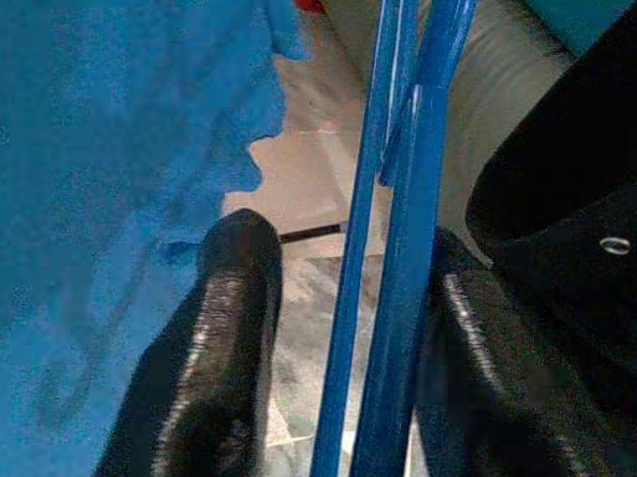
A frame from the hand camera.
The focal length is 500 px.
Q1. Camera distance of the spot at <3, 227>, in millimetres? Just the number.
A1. 143

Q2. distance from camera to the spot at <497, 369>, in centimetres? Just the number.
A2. 6.4

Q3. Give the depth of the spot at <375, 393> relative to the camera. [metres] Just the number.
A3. 0.081

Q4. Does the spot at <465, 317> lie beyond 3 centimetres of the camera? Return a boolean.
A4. True

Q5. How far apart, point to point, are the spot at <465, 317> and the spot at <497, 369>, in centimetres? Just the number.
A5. 0.9

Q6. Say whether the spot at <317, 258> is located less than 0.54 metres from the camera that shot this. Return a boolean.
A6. False

